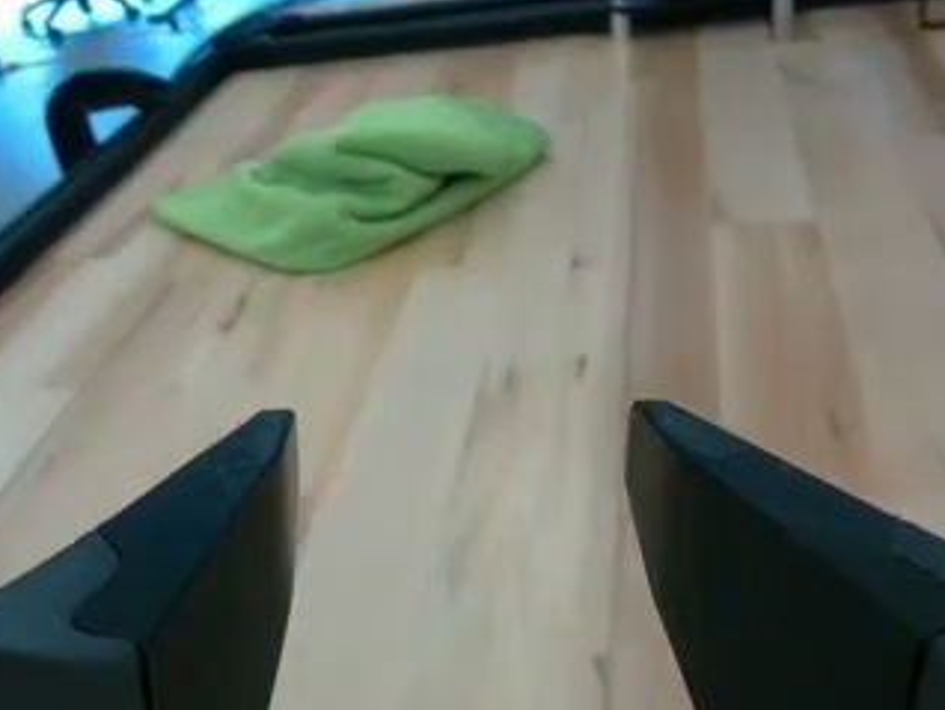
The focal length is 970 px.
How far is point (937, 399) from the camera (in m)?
0.314
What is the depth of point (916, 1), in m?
0.633
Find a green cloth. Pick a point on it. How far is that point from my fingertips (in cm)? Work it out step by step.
Where the fingertips would meet: at (458, 448), depth ≈ 11.0 cm
Green cloth: at (364, 182), depth ≈ 46.6 cm
Forward = object depth − fingertip depth = 46.6 − 11.0 = 35.6 cm
Right of the fingertips ≈ -1.3 cm
Down from the fingertips ≈ -6.6 cm
Straight-line distance = √(forward² + right² + down²) = √(35.6² + (-1.3)² + (-6.6)²) = 36.2 cm
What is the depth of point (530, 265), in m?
0.437
